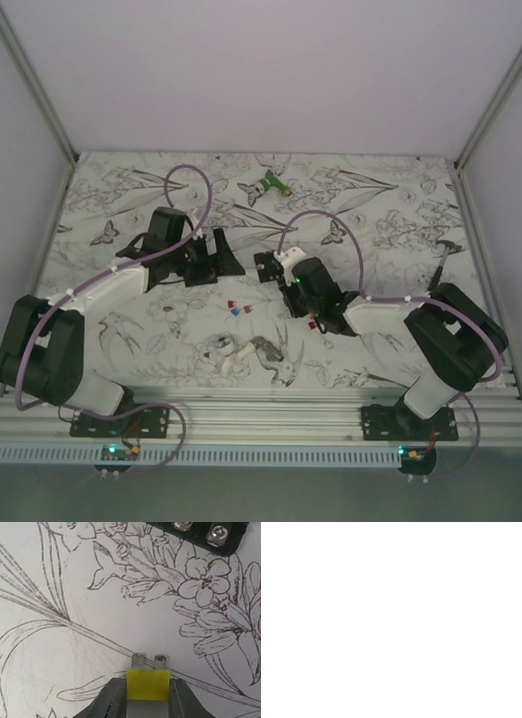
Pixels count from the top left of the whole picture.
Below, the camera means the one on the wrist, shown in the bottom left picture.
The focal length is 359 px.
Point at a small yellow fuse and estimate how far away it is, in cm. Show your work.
Location: (149, 683)
Endpoints: (126, 676), (170, 676)
Size in the image = 170 - 126 = 44 px
Actual size ≈ 1.8 cm
Depth = focal length · actual size / size in the image = 359 · 1.8 / 44 = 14.7 cm
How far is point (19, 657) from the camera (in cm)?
15.3
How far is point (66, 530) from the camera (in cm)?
15.1
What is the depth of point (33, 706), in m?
0.154
